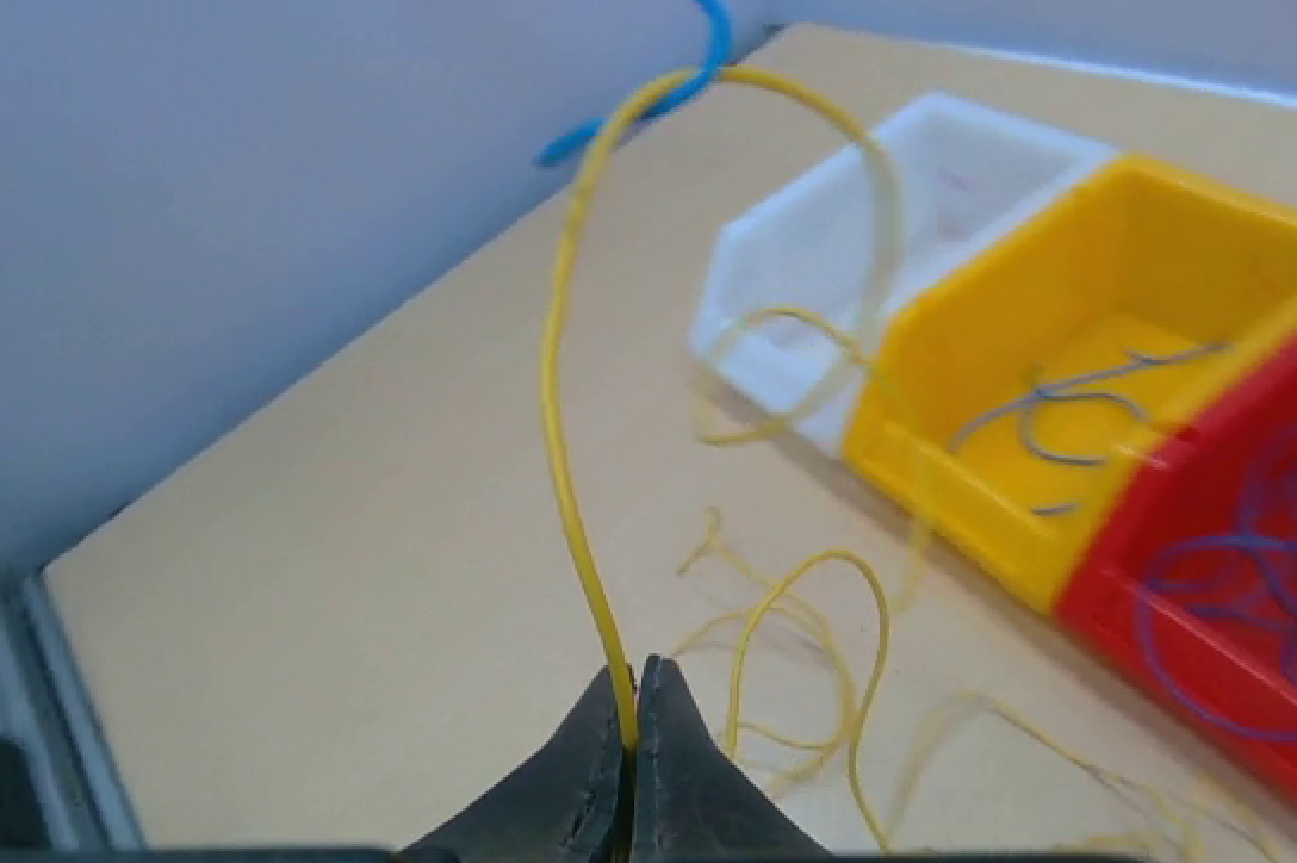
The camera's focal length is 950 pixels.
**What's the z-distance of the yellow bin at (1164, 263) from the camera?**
41.4 centimeters.

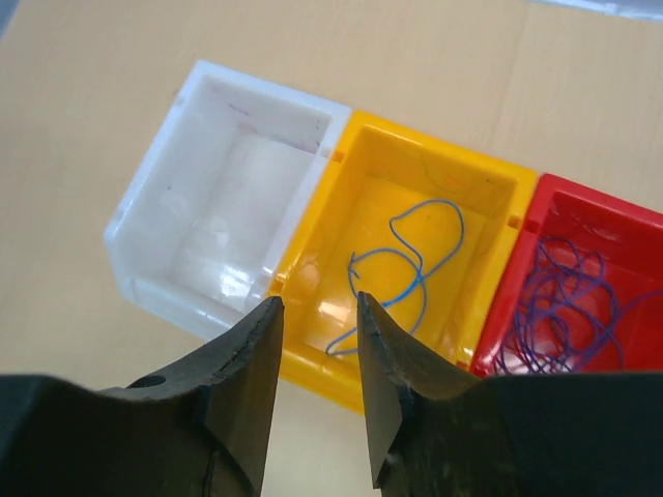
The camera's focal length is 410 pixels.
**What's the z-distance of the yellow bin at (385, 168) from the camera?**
30.1 centimeters.

